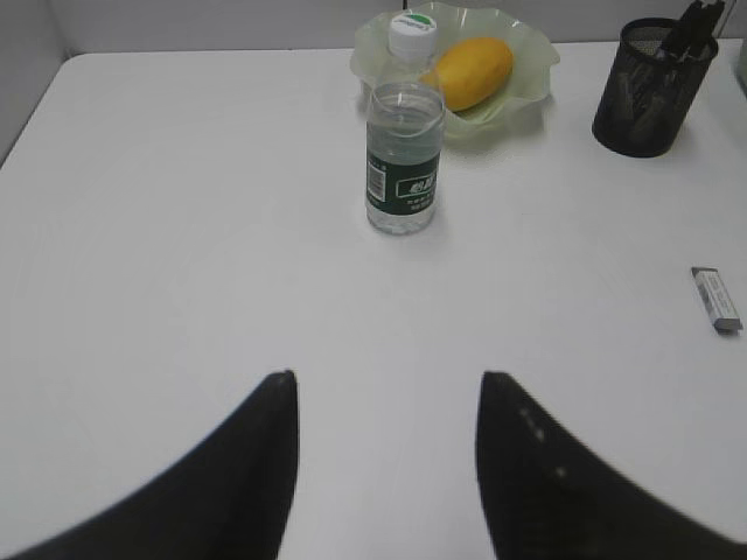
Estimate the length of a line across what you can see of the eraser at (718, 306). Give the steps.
True span: about 5.6 cm
Opposite edges: (702, 267), (731, 335)
Span in the image = sqrt((731 - 702)^2 + (335 - 267)^2) = 74 px
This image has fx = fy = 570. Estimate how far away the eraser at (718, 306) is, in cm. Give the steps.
Depth = focal length * true span / span in the image = 570 * 5.6 / 74 = 43.1 cm
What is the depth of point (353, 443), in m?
0.361
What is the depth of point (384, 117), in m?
0.410
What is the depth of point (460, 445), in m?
0.361
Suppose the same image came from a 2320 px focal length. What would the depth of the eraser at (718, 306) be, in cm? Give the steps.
Depth = focal length * true span / span in the image = 2320 * 5.6 / 74 = 175.6 cm
